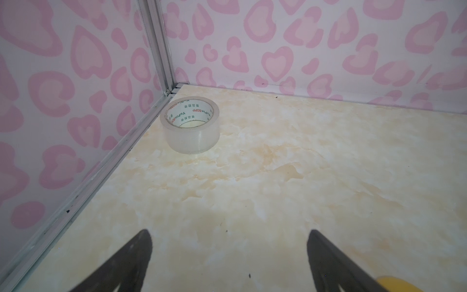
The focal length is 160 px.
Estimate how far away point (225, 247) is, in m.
0.183
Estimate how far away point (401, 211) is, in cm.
21.0
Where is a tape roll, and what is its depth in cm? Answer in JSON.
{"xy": [190, 114], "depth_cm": 32.5}
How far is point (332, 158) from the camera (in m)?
0.268
